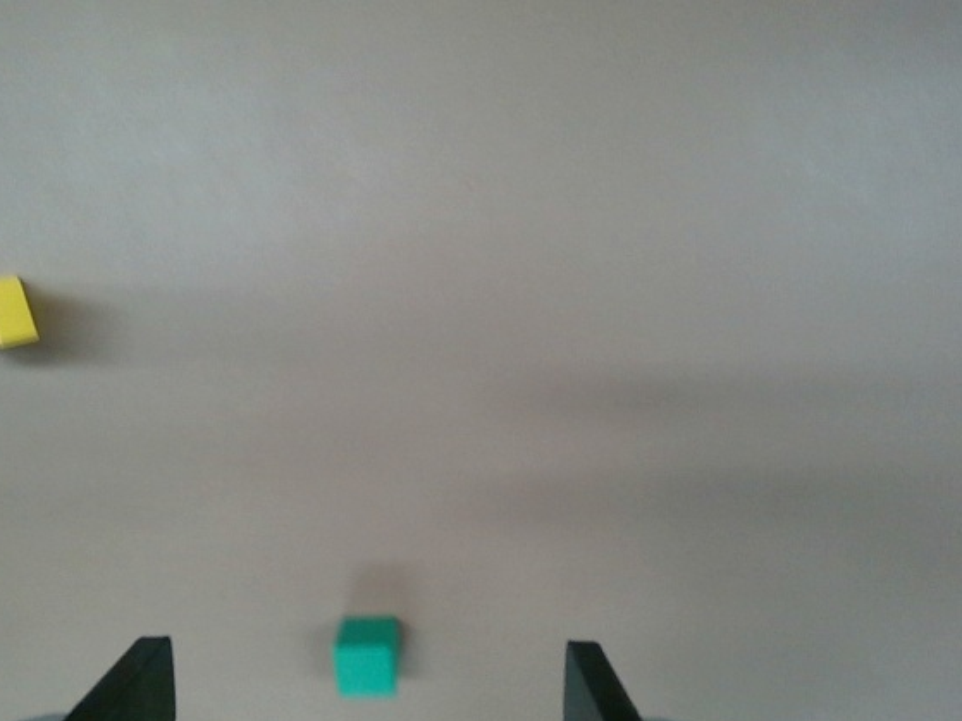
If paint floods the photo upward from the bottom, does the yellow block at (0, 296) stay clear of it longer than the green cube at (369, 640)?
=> Yes.
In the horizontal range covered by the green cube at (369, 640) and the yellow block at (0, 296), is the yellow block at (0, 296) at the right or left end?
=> Left.
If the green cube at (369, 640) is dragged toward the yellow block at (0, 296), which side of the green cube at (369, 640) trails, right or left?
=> Right.
